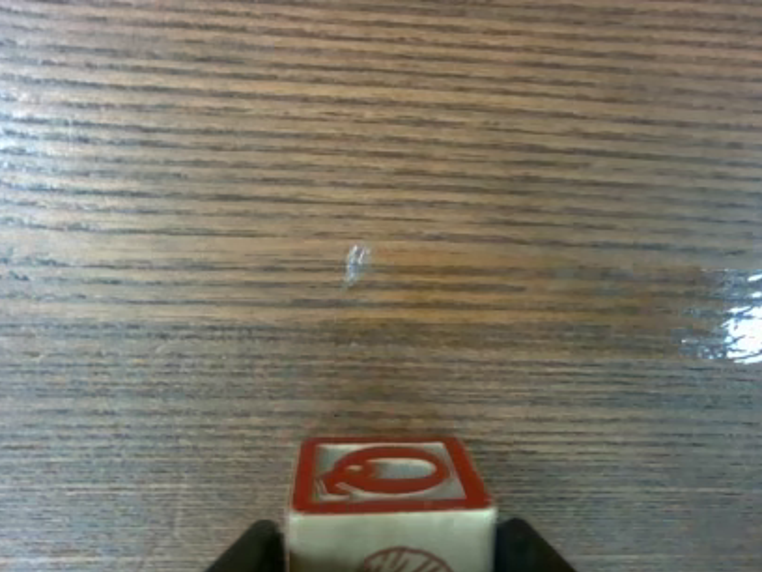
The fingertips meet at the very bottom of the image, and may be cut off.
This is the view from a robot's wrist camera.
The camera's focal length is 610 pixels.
Input: what depth is the cube near (391, 505) at
Reply in plain English.
Output: Somewhere near 8.5 cm.
